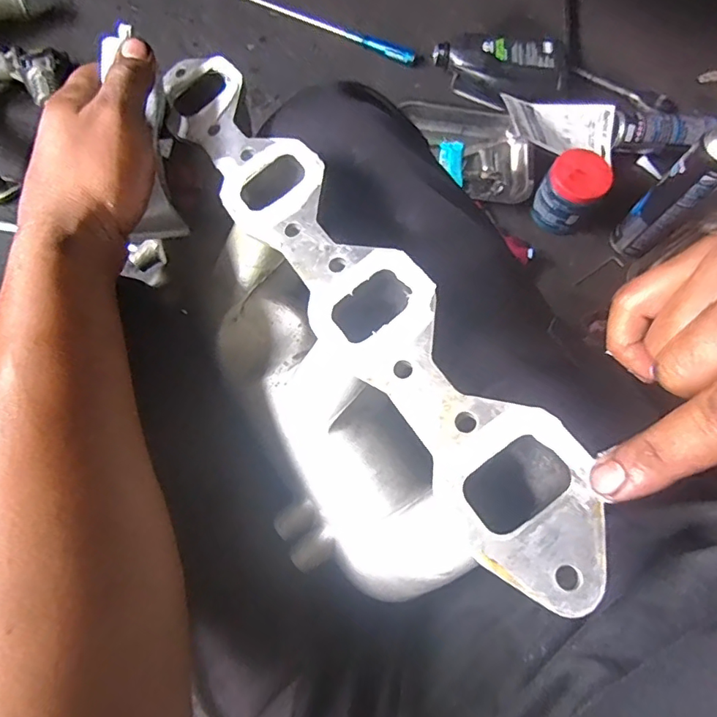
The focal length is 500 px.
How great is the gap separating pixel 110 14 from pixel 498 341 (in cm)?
111.0

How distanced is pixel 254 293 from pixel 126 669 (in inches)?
8.29

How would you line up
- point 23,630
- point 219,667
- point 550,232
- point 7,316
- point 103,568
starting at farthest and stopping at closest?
point 550,232 > point 219,667 > point 7,316 > point 103,568 > point 23,630

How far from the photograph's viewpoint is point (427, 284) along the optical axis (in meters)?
0.243

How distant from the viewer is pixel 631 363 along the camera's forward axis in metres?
0.240

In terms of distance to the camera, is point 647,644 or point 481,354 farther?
point 481,354

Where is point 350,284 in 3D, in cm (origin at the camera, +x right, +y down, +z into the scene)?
(-0.4, -3.8, 25.5)

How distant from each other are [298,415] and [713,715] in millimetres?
211

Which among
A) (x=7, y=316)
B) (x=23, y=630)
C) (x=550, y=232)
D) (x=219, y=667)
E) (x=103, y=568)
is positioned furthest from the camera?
(x=550, y=232)

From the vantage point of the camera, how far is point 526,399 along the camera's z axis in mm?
317

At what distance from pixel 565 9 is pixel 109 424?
1191mm

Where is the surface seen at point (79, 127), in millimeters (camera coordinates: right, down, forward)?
(-150, -124, 268)

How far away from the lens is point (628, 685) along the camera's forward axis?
186 mm

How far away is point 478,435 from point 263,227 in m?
0.166

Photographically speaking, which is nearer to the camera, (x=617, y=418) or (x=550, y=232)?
(x=617, y=418)

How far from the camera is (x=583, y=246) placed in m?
0.842

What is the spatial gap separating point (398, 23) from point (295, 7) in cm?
20.5

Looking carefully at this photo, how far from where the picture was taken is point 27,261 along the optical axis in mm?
245

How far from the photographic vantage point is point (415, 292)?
0.797 ft

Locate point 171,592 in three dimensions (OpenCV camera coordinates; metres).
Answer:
(-0.084, 0.105, 0.224)

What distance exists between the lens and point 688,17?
1.033 m

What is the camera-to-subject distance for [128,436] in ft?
0.813

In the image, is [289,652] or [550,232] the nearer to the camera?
[289,652]
